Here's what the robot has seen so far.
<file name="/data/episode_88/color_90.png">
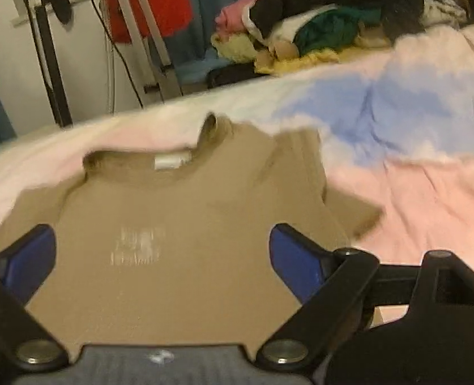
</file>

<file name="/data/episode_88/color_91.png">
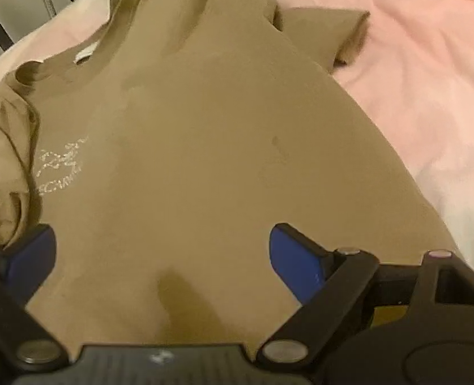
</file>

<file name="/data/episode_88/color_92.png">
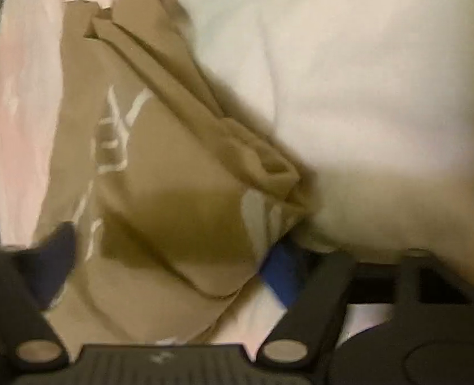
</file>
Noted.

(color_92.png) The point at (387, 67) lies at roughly 0.122 m from the camera.
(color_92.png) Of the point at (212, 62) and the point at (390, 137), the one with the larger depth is the point at (212, 62).
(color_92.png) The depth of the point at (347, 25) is 0.131 m.
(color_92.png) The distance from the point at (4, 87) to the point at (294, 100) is 0.605 m.
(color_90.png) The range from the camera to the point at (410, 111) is 0.568 m.
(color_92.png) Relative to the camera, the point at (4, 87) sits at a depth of 0.592 m.
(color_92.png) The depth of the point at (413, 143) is 0.117 m.
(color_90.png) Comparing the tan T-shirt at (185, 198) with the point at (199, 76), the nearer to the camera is the tan T-shirt at (185, 198).
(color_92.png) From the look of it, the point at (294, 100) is 0.151 m from the camera.
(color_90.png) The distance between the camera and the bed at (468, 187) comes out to 0.431 m.
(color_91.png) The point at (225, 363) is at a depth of 0.060 m.
